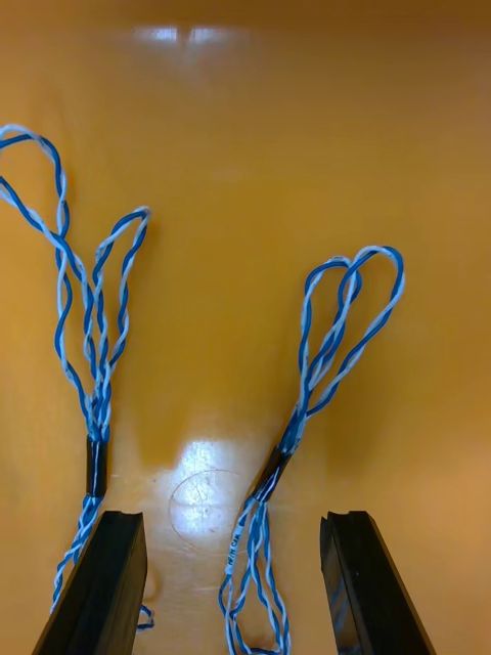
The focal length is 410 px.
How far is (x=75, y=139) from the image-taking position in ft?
0.314

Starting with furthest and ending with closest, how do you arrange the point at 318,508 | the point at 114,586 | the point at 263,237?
the point at 318,508, the point at 263,237, the point at 114,586

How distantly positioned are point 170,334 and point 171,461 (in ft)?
0.129

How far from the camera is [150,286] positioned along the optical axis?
10.5 cm

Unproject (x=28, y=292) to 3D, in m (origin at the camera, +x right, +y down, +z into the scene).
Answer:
(-0.055, -0.009, 0.106)

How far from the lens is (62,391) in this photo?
11.4 cm

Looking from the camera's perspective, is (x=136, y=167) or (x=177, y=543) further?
(x=177, y=543)

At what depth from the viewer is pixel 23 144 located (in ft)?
0.315

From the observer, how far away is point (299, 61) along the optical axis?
0.293ft

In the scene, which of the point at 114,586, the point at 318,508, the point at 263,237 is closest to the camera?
the point at 114,586

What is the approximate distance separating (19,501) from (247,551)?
0.073 metres

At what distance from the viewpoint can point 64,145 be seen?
0.096 metres

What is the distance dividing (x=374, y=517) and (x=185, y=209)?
0.345ft

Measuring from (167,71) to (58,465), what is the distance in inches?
4.35

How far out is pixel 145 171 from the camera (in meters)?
0.097

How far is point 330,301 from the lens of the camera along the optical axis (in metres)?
0.104

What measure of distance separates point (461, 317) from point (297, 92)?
0.226 feet

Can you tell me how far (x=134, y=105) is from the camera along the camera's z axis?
0.306ft

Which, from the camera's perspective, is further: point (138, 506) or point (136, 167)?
point (138, 506)

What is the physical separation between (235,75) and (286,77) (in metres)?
0.012

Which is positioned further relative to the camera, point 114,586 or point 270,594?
point 270,594

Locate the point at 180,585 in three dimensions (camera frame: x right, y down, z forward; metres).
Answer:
(-0.019, 0.086, 0.133)

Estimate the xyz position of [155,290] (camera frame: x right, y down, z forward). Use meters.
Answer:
(-0.021, -0.010, 0.105)
